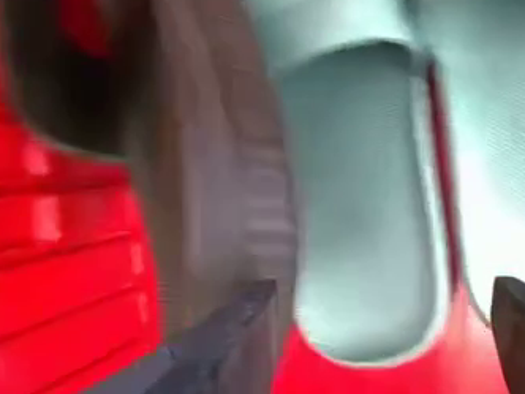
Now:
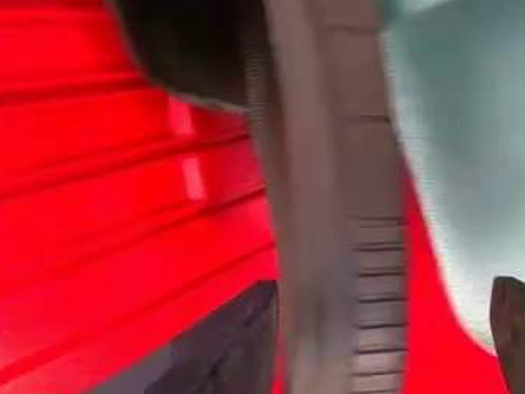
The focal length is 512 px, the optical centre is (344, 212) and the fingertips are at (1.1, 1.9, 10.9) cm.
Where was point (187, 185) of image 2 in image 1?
[35, 223]
